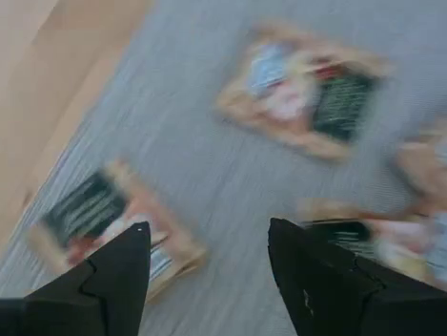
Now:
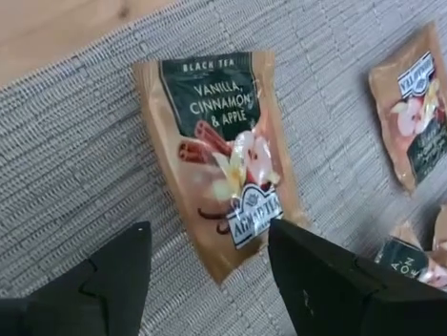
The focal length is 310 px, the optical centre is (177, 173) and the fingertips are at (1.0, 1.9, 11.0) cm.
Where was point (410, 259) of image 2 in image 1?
[351, 233]
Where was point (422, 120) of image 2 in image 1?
[302, 97]
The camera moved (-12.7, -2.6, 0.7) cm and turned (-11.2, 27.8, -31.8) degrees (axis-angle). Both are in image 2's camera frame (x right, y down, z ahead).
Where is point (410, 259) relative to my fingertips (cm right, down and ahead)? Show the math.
Match in image 1: (351, 233)
Lens distortion: small
Corrected for the turn = (351, 233) rotated by (11.2, -27.8, 31.8) degrees = (156, 203)
Disparity in x = 156 − 410 = -254 px
Pixels from centre = 156 − 177 = -21 px
Depth = (focal length × move right − pixels from centre × move ahead) ÷ disparity = (310 × (-12.7) − (-21) × 0.7) ÷ (-254) = (-3937 − (-14.7)) ÷ (-254) = -3922.3 ÷ (-254) = 15.4 cm
Right of the camera = (x − centre x) × depth ÷ focal length = (410 − 177) × 15.4 ÷ 310 = 11.6 cm
Down from the camera = (y − centre y) × depth ÷ focal length = (259 − 173) × 15.4 ÷ 310 = 4.3 cm
From the fingertips = (right, down, depth) − fingertips = (11.6, 4.3, 15.4) − (1.0, 1.9, 11.0) = (10.6, 2.4, 4.4) cm
Is that point where the fingertips would close? no
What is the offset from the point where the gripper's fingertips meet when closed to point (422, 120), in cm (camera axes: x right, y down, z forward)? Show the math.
Match in image 1: (302, 97)
Lens distortion: small
Corrected for the turn = (302, 97) rotated by (11.2, -27.8, 31.8) degrees = (190, 77)
Disparity in x = 190 − 422 = -232 px
Pixels from centre = 190 − 177 = 13 px
Depth = (focal length × move right − pixels from centre × move ahead) ÷ disparity = (310 × (-12.7) − 13 × 0.7) ÷ (-232) = (-3937 − 9.1) ÷ (-232) = -3946.1 ÷ (-232) = 17.0 cm
Right of the camera ≈ 13.6 cm
Down from the camera ≈ -3.0 cm
From the fingertips = (right, down, depth) − fingertips = (13.6, -3.0, 17.0) − (1.0, 1.9, 11.0) = (12.6, -4.9, 6.0) cm
Is that point where the fingertips would close? no
